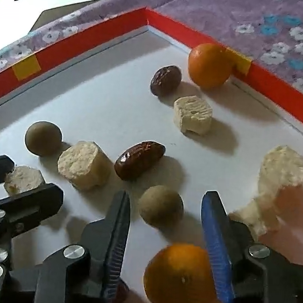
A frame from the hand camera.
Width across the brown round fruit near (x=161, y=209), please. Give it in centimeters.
Probably around 2.1 centimeters.
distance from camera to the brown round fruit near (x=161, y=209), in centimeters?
Roughly 12.5 centimeters from the viewpoint.
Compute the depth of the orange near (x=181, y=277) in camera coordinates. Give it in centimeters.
9.7 centimeters or so.
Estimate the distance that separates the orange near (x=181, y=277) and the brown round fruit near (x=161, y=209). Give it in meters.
Best guess: 0.036 meters.
